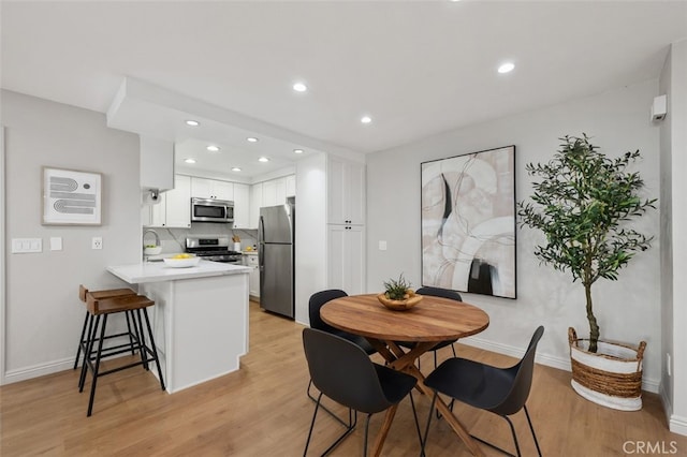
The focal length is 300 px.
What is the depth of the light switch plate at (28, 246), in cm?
255.1
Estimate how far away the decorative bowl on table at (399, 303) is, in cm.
192.5
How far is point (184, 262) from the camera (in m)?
2.730
